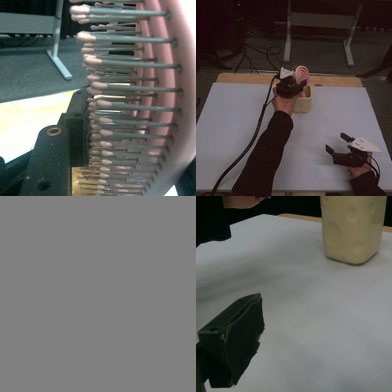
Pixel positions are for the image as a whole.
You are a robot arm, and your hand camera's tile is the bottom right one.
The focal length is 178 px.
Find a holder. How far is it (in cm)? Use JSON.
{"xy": [353, 229], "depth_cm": 25.5}
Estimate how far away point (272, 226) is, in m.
0.52
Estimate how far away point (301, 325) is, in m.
0.20
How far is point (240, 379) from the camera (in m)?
0.16
